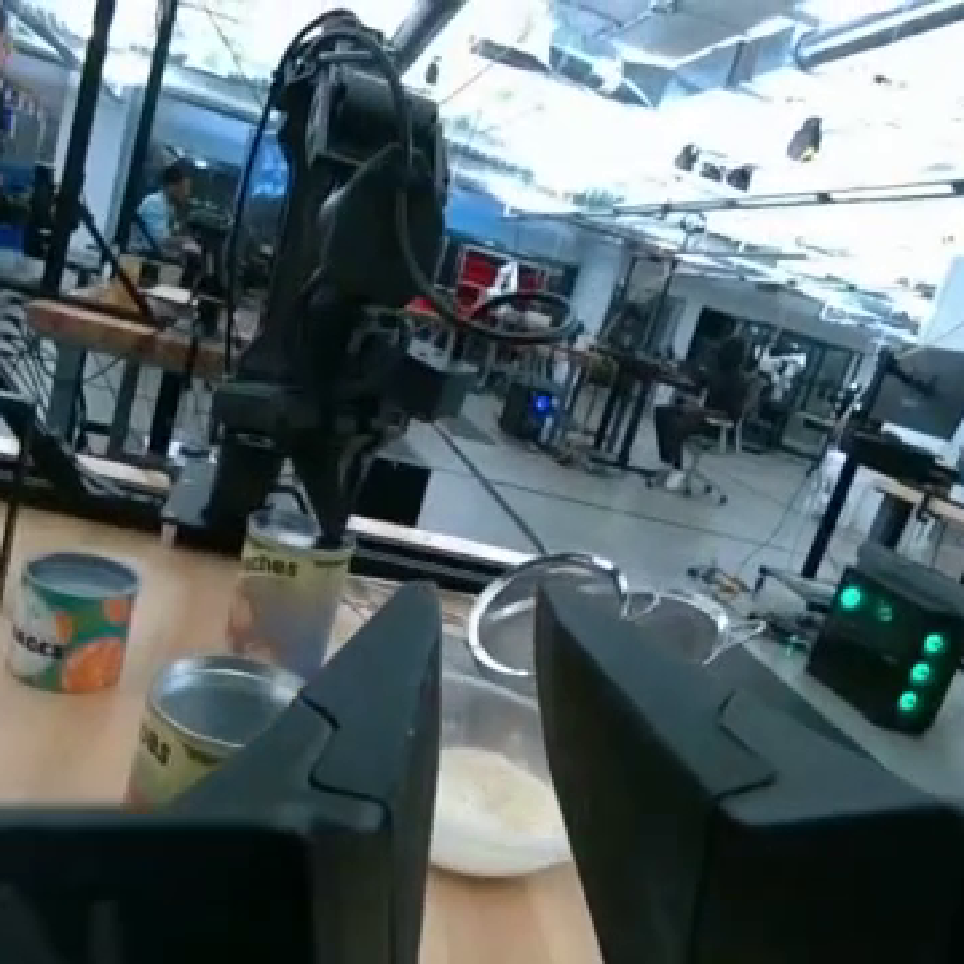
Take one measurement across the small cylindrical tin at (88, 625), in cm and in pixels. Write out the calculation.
True size ≈ 5.9 cm
Edges: (17, 611), (127, 633)
Apparent size = √((127 - 17)² + (633 - 611)²) = 112 px
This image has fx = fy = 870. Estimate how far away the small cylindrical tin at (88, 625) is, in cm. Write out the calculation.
Distance from the camera = focal length × true size / apparent size = 870 × 5.9 / 112 = 45.8 cm
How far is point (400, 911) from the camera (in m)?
0.071
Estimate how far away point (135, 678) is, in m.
0.508
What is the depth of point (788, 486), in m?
4.901
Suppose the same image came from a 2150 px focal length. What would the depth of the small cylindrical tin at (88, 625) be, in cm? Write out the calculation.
Distance from the camera = focal length × true size / apparent size = 2150 × 5.9 / 112 = 113.3 cm
